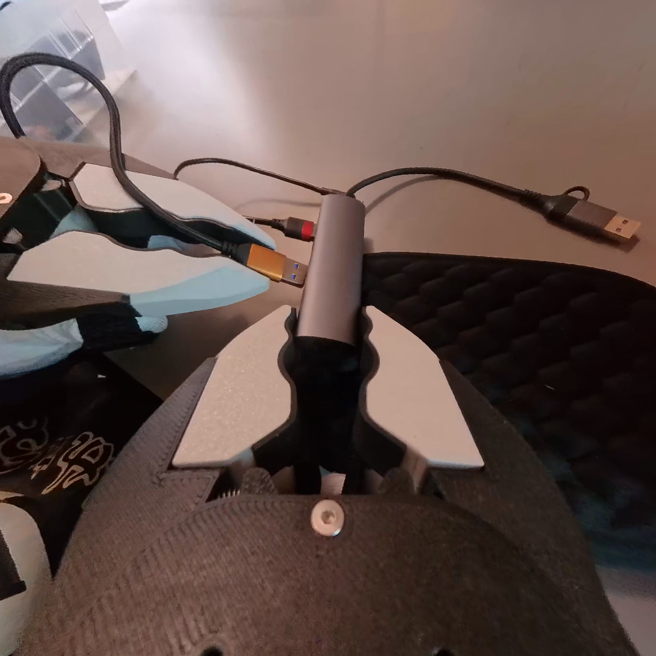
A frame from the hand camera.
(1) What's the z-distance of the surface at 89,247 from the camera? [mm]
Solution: 110 mm
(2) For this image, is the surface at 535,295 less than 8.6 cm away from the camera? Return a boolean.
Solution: false
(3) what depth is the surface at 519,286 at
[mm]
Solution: 134 mm
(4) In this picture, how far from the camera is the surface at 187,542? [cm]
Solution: 4.6 cm
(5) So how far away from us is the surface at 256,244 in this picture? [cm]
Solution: 13.5 cm
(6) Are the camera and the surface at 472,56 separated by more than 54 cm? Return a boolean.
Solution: false
